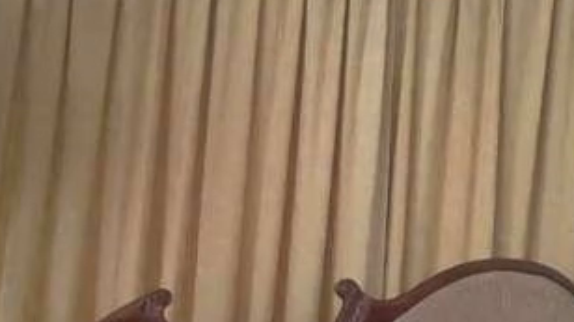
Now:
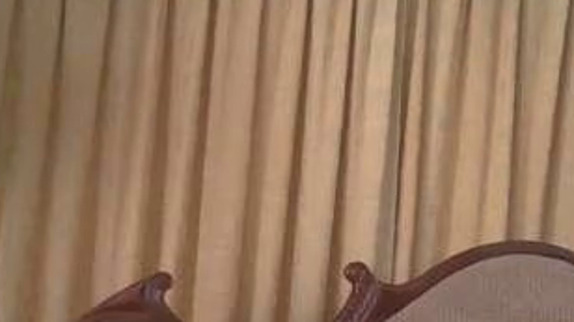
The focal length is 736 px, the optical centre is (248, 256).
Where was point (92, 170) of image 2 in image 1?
[95, 192]
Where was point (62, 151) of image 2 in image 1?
[67, 174]
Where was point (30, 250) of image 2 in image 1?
[36, 268]
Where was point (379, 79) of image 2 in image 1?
[369, 104]
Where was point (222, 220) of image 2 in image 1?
[220, 239]
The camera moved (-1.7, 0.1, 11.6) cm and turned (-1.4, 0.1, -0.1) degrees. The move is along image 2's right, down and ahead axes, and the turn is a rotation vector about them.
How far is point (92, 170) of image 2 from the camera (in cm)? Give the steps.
Match in image 1: (95, 192)
Lens distortion: small
Without the rotation = (95, 192) rotated by (1.4, -0.1, 0.1) degrees = (93, 174)
Shift in y = 174 - 170 = 4 px, too small to triangulate
Estimated depth ~ 260.7 cm
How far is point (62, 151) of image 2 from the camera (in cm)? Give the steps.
Match in image 1: (67, 174)
Lens distortion: small
Without the rotation = (67, 174) rotated by (1.4, -0.1, 0.1) degrees = (65, 155)
Shift in y = 155 - 151 = 4 px, too small to triangulate
Estimated depth ~ 259.6 cm
